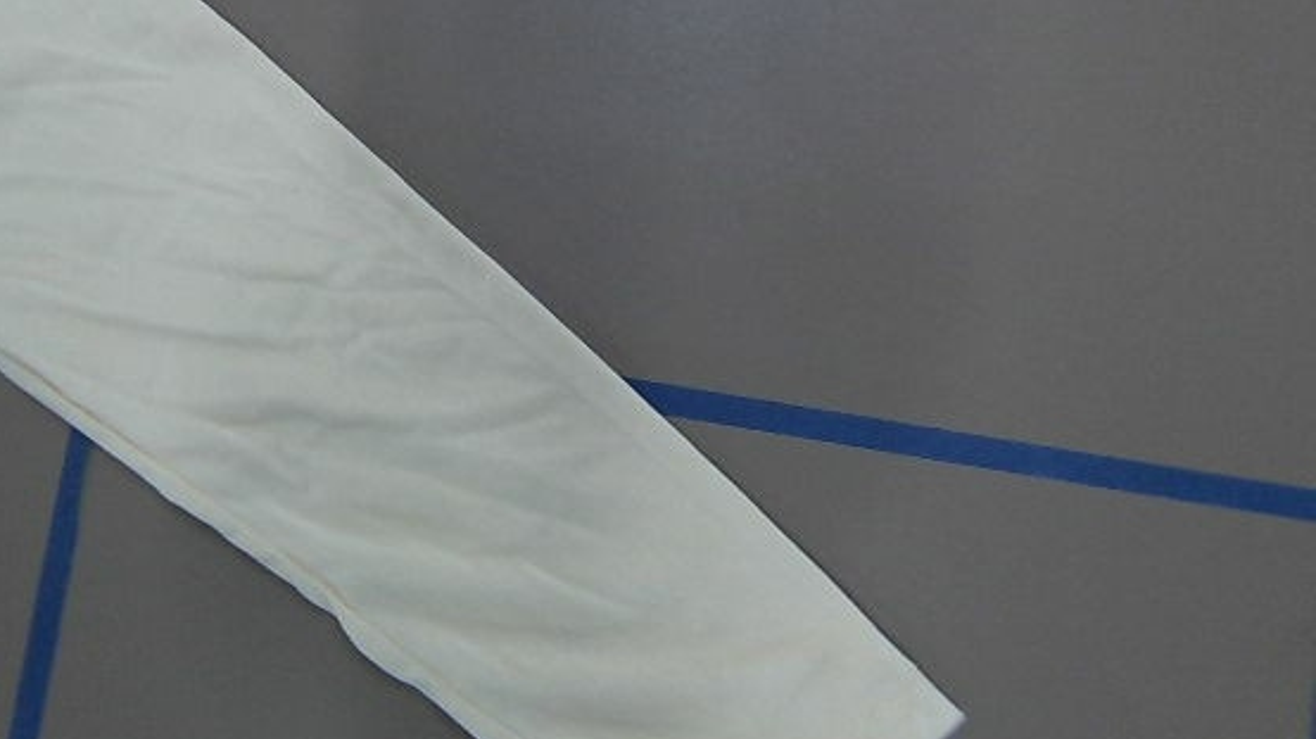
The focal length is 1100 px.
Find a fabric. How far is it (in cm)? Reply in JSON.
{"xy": [67, 165], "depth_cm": 37.1}
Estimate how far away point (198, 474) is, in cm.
35.9
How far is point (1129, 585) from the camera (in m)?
0.343
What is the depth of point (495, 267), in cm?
36.1
